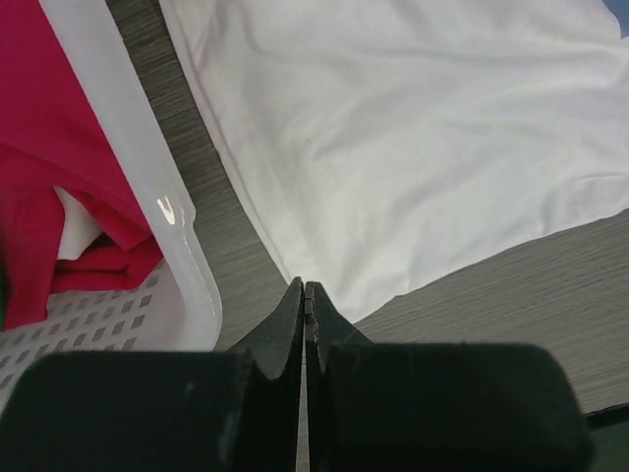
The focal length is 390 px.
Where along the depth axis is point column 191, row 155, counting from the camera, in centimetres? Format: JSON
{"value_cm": 22.6}
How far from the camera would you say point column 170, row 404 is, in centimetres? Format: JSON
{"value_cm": 3.1}
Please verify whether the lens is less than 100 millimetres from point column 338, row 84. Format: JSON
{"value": false}
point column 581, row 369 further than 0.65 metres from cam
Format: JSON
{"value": false}
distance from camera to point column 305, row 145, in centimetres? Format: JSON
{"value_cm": 22.2}
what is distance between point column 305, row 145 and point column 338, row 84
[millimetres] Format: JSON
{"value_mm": 38}
